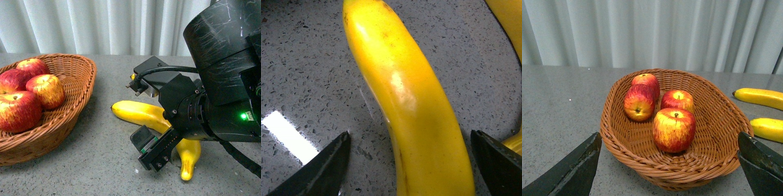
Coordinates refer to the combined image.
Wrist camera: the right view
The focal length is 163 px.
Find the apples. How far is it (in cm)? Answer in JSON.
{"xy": [674, 128], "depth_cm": 22.8}
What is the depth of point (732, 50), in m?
0.648
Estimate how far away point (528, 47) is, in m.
0.657
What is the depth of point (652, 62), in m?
0.663
